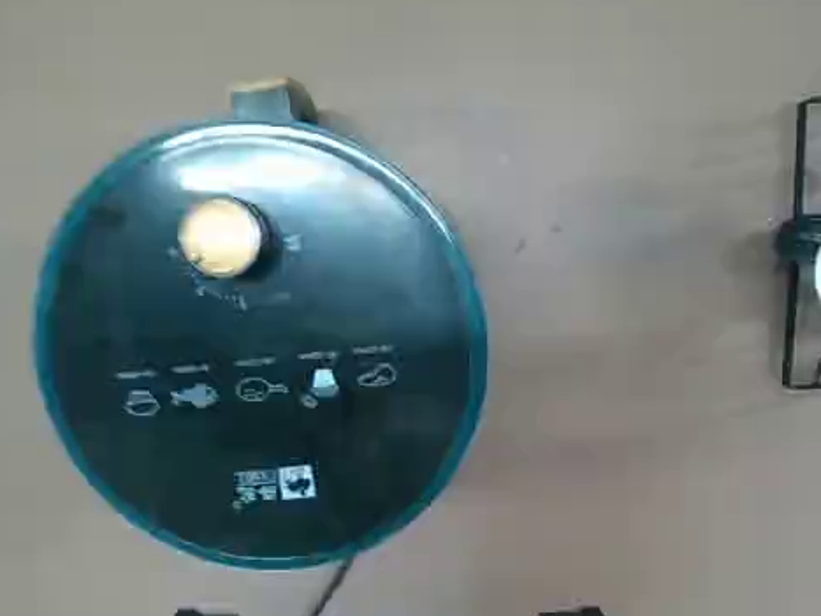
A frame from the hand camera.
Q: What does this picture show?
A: It shows a top-down view of a round, dark green kitchen appliance with a knob and food icons on a brownish surface, with part of a black frame at the right edge.
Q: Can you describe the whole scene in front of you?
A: I'm looking down at a round, dark green appliance, likely an air fryer, with a light-coloured knob and a row of small white food icons on its top. It sits on a plain brownish surface, with a handle at its upper edge and a dark cord near its lower edge. At the right edge of the view, part of a thin black frame with something white beside it is visible.
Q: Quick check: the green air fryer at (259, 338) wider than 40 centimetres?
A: No
